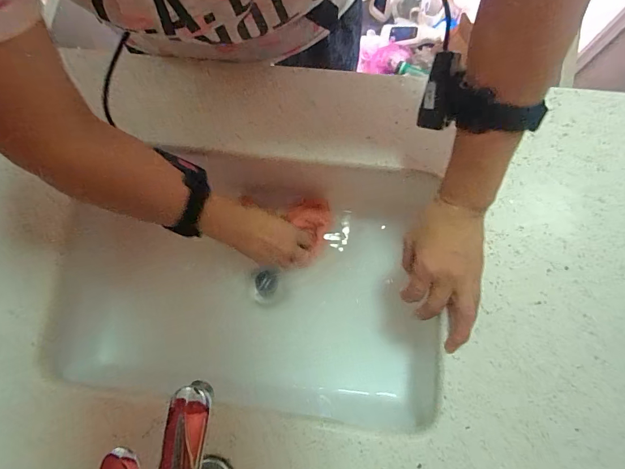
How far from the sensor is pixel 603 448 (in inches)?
14.47

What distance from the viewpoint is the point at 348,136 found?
1.479ft

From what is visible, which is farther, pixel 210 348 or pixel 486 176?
pixel 210 348

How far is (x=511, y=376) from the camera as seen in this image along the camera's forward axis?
0.387 m

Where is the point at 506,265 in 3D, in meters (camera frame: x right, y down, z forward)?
(0.219, 0.035, 0.411)

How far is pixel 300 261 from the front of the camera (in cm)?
55.1

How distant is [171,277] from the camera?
56.8 centimetres

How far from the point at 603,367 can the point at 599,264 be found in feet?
0.359

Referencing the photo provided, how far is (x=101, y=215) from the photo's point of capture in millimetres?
505

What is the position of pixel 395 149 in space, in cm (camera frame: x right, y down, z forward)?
(10.0, -10.3, 44.1)

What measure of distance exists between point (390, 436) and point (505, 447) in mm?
116

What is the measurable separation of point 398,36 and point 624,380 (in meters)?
1.291

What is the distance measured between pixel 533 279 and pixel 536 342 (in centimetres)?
6.8

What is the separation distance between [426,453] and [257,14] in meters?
0.471

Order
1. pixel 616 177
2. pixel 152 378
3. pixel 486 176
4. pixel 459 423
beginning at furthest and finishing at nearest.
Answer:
pixel 152 378 > pixel 616 177 > pixel 459 423 > pixel 486 176

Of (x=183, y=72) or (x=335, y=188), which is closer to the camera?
(x=183, y=72)

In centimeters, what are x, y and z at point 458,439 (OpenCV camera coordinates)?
(15.2, 21.3, 37.7)

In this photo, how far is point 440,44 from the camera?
1294mm

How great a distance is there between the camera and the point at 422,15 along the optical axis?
131.8 centimetres

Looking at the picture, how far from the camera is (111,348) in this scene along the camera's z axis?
506 mm

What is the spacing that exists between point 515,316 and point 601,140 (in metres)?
0.238

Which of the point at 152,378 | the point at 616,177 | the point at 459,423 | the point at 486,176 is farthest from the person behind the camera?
the point at 152,378
